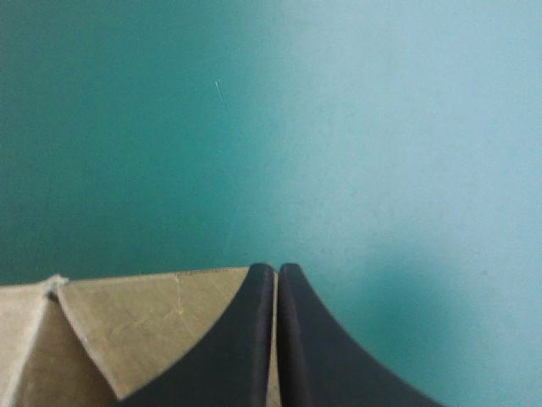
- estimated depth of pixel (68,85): 36.2 cm
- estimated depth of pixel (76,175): 34.2 cm
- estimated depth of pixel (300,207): 28.1 cm
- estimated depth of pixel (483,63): 26.3 cm
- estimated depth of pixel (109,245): 32.0 cm
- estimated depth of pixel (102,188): 33.1 cm
